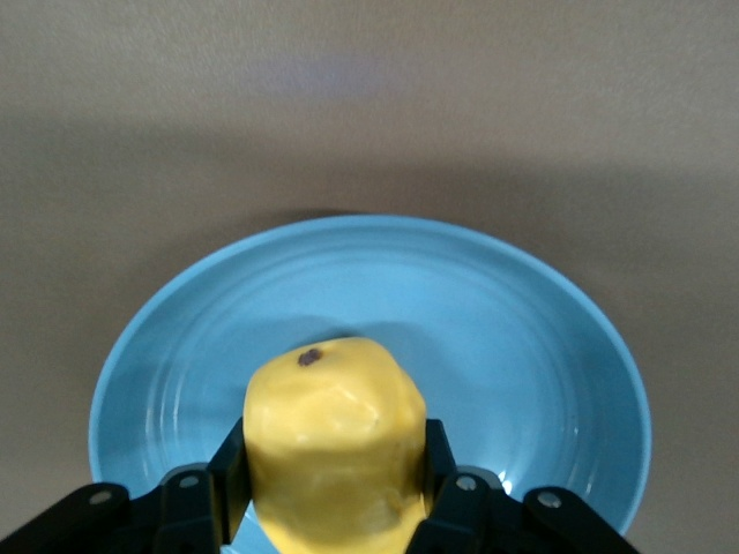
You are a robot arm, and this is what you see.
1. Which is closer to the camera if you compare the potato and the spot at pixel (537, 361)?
Looks like the potato.
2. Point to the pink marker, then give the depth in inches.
I can't answer that: there isn't a pink marker in the photo.
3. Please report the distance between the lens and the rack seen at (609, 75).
I can't answer that: there isn't a rack in the photo.
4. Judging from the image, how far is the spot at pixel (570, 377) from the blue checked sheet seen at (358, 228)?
I can't answer that: there isn't a blue checked sheet in the photo.
